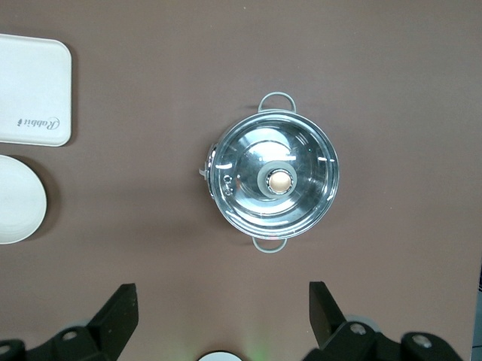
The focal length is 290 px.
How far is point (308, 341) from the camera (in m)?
0.736
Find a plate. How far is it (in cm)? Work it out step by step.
Location: (22, 192)
Edges: (23, 164), (23, 239)
Span in pixels = 239 − 164 = 75 px
Actual span ≈ 16.7 cm
Distance from the camera = focal length × actual span / span in pixels = 290 × 16.7 / 75 = 64.6 cm
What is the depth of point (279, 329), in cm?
72.7
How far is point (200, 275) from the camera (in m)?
0.697
